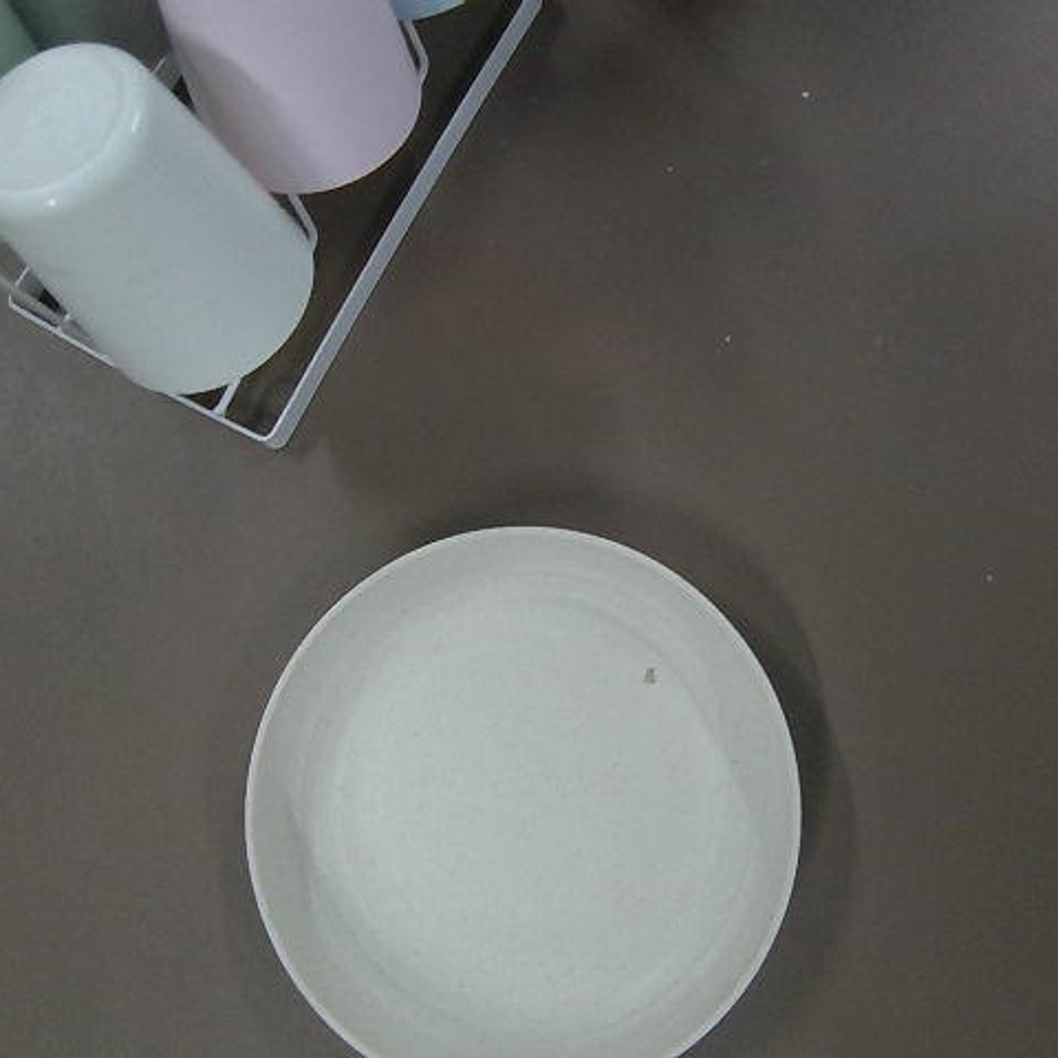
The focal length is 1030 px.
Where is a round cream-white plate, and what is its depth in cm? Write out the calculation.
Location: (523, 794)
Endpoints: (247, 792), (801, 792)
Size in the image = 801 - 247 = 554 px
Physical size ≈ 19.8 cm
Depth = focal length · physical size / size in the image = 1030 · 19.8 / 554 = 36.8 cm
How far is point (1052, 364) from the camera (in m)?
0.403
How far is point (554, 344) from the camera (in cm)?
41.8
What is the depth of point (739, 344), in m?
0.413
